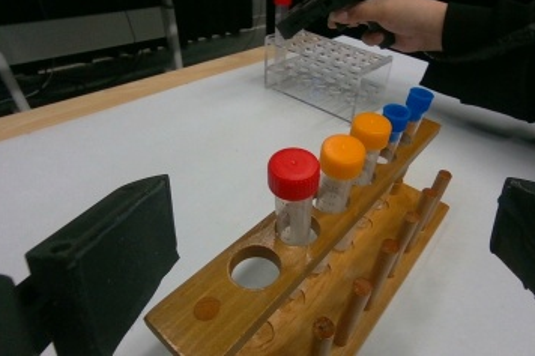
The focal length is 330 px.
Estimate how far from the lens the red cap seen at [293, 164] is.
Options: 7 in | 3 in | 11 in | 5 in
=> 5 in
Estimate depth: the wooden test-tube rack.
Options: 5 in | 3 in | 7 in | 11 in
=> 5 in
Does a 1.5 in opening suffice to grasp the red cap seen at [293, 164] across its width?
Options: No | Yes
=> Yes
